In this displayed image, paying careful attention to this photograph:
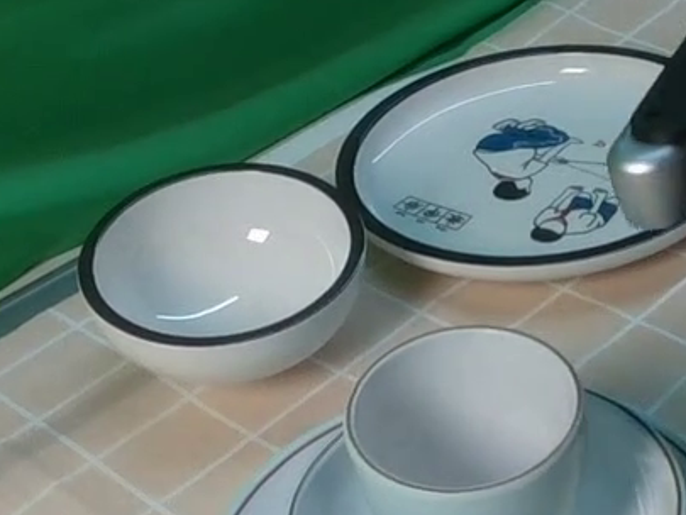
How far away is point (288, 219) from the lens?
25.28 inches

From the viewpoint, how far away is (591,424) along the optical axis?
0.509 metres

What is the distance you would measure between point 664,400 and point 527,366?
0.119 m

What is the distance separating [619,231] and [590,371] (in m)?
0.089

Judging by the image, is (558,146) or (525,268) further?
(558,146)

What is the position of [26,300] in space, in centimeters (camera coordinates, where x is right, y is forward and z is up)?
(-14.1, 70.1, -2.0)

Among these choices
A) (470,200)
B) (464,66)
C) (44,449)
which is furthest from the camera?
(464,66)

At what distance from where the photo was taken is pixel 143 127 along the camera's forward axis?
743 millimetres

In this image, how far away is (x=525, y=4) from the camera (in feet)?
2.838

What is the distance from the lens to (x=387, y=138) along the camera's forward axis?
742 millimetres

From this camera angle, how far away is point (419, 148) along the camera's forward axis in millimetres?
741

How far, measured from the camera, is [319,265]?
0.624m

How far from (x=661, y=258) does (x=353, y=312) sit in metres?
0.135

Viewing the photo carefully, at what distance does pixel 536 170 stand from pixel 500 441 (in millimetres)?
254

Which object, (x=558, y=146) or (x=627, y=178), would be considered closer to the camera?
(x=627, y=178)

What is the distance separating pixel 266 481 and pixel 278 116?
0.280 meters

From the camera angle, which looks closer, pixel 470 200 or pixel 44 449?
pixel 44 449

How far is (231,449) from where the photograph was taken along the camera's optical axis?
0.598 m

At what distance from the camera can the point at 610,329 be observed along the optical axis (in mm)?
620

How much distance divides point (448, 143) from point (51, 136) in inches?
7.27

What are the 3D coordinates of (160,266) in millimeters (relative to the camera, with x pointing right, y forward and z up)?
(-75, 641, -4)

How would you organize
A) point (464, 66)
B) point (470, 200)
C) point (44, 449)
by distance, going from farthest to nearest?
point (464, 66)
point (470, 200)
point (44, 449)

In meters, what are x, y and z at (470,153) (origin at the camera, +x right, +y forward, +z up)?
(0.061, 0.736, 0.050)
